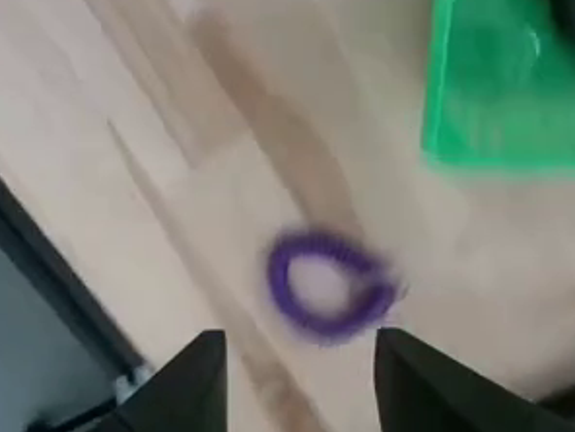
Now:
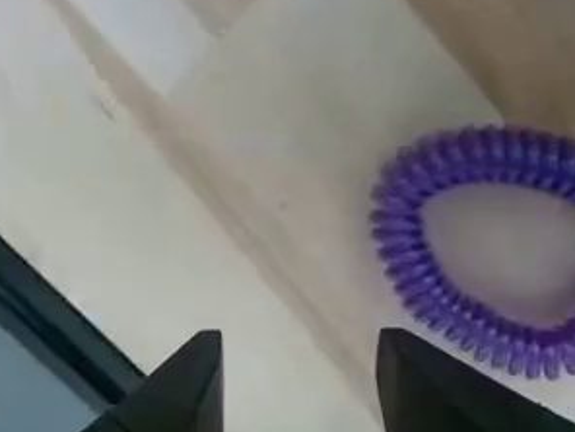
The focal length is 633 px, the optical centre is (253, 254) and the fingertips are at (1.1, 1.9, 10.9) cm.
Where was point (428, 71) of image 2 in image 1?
[285, 205]
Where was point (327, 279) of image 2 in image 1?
[226, 284]
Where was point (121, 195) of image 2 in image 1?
[130, 234]
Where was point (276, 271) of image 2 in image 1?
[207, 281]
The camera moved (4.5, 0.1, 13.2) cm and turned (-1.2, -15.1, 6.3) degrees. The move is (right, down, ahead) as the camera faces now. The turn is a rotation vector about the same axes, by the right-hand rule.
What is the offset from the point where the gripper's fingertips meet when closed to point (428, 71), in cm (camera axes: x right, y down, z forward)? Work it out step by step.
In image 1: (285, 205)
Lens distortion: small
With the camera's turn undone = (285, 205) rotated by (1.2, 15.1, -6.3) degrees = (452, 176)
Disparity in y = 176 - 71 = 105 px
Pixels from centre = 176 - 254 = -78 px
Depth = (focal length × move down - pixels from centre × move ahead) / disparity = (633 × 0.1 - (-78) × 13.2) / 105 = (63.3 - (-1029.6)) / 105 = 1092.9 / 105 = 10.4 cm
Right of the camera = (x - centre x) × depth / focal length = (428 - 253) × 10.4 / 633 = 2.9 cm
Down from the camera = (y - centre y) × depth / focal length = (71 - 254) × 10.4 / 633 = -3.0 cm
Offset = (right, down, depth) - fingertips = (2.9, -3.0, 10.4) - (1.1, 1.9, 10.9) = (1.8, -4.9, -0.5) cm
Between the fingers? no
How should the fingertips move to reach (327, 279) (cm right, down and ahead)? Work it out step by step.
In image 1: (226, 284)
Lens distortion: small
With the camera's turn undone = (226, 284) rotated by (1.2, 15.1, -6.3) degrees = (398, 265)
Disparity in x = 398 - 327 = 71 px
Pixels from centre = 398 - 253 = 145 px
Depth = (focal length × move right - pixels from centre × move ahead) / disparity = (633 × 4.5 - 145 × 13.2) / 71 = (2848.5 - 1914) / 71 = 934.5 / 71 = 13.2 cm
Right of the camera = (x - centre x) × depth / focal length = (327 - 253) × 13.2 / 633 = 1.5 cm
Down from the camera = (y - centre y) × depth / focal length = (279 - 254) × 13.2 / 633 = 0.5 cm
Offset = (right, down, depth) - fingertips = (1.5, 0.5, 13.2) - (1.1, 1.9, 10.9) = (0.4, -1.4, 2.3) cm
Between the fingers? no
